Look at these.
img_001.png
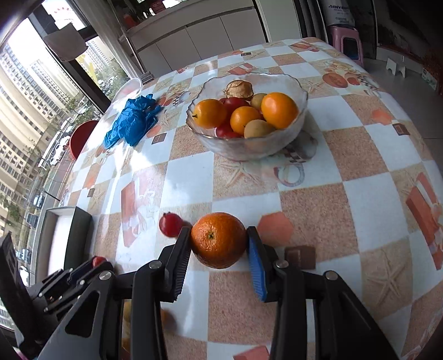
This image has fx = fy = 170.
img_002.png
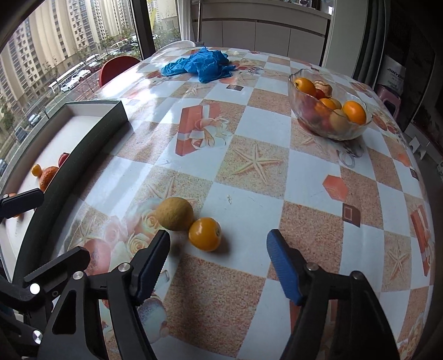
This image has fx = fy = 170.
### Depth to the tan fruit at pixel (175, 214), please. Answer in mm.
111 millimeters.

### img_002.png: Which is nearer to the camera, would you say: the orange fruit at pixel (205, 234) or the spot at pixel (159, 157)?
The orange fruit at pixel (205, 234).

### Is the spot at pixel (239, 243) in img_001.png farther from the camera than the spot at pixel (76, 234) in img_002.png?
No.

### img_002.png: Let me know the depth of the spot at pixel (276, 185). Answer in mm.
147 millimeters.

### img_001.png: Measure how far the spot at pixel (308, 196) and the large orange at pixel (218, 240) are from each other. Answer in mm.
90 millimeters.

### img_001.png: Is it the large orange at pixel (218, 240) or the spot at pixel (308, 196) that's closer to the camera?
The large orange at pixel (218, 240).

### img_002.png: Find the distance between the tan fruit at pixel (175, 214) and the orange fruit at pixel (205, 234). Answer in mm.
25 millimeters.

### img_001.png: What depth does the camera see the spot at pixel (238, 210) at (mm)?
150 millimeters.

